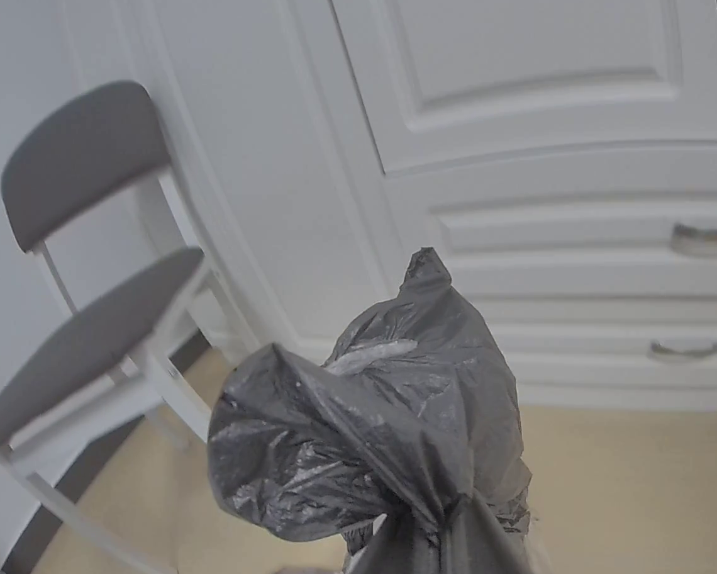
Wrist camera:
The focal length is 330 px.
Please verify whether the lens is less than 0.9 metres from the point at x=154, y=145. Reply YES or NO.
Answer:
YES
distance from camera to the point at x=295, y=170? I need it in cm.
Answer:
about 49.0 centimetres
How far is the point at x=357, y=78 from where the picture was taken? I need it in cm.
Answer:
about 36.6 centimetres
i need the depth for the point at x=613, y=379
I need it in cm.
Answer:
about 39.7 centimetres
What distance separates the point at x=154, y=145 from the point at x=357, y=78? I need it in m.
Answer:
about 0.418 metres
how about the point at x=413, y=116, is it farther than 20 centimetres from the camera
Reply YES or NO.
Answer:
YES
